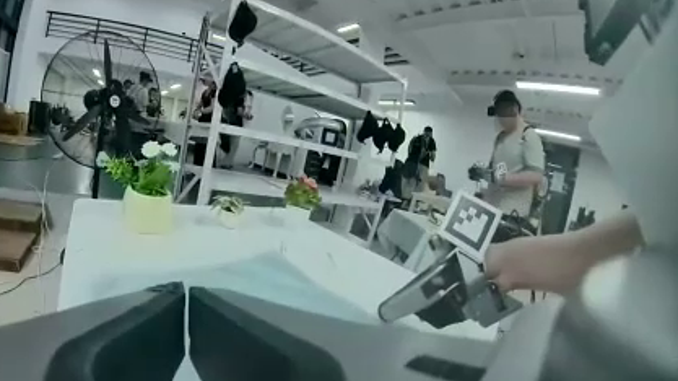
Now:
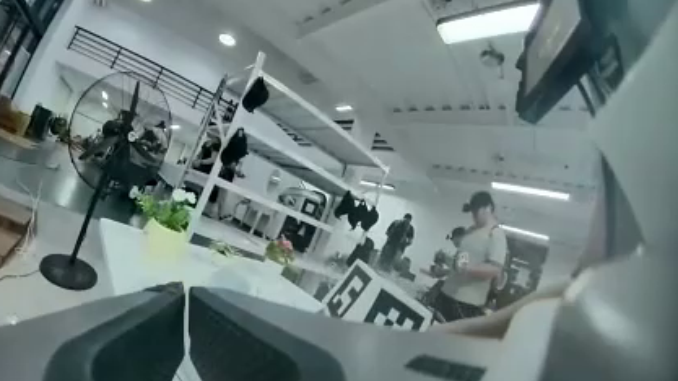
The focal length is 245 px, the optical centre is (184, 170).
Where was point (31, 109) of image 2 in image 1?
[27, 107]
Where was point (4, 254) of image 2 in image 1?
[20, 257]
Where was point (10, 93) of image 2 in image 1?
[2, 97]
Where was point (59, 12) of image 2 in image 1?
[26, 2]
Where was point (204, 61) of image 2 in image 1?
[189, 10]
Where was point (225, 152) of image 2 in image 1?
[222, 94]
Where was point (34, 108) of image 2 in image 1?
[30, 104]
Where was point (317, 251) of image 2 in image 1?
[346, 182]
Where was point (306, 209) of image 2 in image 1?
[326, 139]
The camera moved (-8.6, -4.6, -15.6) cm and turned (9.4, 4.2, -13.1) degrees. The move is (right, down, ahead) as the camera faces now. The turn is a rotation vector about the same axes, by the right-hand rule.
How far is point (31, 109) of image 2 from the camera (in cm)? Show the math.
Same point in image 1: (27, 107)
Lens distortion: too large to triangulate
Depth ≈ 586.8 cm
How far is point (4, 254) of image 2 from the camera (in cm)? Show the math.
Same point in image 1: (20, 257)
Lens distortion: too large to triangulate
Depth ≈ 125.9 cm
